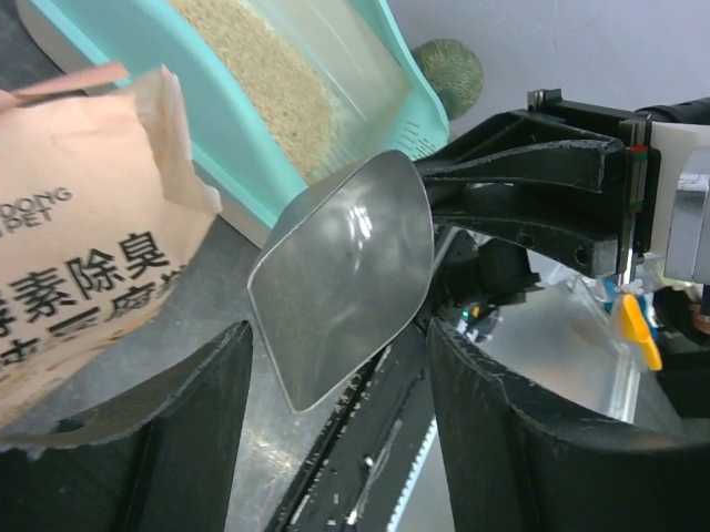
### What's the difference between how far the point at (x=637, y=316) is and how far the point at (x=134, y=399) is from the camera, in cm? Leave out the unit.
88.3

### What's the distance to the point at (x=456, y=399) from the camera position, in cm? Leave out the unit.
10.8

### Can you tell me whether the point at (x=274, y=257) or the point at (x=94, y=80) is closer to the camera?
point at (x=274, y=257)

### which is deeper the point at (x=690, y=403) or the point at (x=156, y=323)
point at (x=690, y=403)

